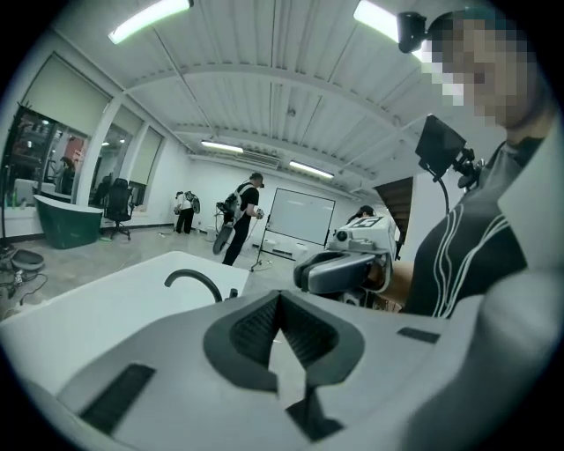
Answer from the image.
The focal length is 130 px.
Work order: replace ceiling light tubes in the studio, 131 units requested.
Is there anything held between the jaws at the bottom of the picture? No, the jaws aren't holding anything.
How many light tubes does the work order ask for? 131 units
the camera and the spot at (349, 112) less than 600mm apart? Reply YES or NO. NO
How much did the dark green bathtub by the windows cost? Can't tell from the photo.
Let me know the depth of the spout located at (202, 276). ~328mm
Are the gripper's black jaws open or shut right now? There is a gap between the jaws, so the gripper looks at least partly open.
